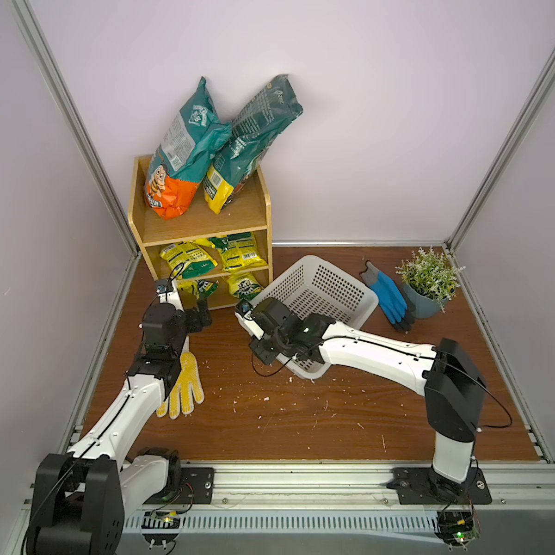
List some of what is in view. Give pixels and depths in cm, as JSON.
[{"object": "potted green plant", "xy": [430, 280], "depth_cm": 91.4}]
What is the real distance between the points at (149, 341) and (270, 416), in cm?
38.9
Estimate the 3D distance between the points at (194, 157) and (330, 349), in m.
0.496
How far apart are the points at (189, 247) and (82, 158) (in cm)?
41.2
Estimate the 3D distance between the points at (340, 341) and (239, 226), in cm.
40.9
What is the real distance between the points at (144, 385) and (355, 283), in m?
0.651
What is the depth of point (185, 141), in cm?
75.4
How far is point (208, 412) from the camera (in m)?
0.860
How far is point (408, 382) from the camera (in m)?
0.499
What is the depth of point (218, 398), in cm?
88.1
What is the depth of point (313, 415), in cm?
84.8
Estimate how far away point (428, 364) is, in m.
0.482
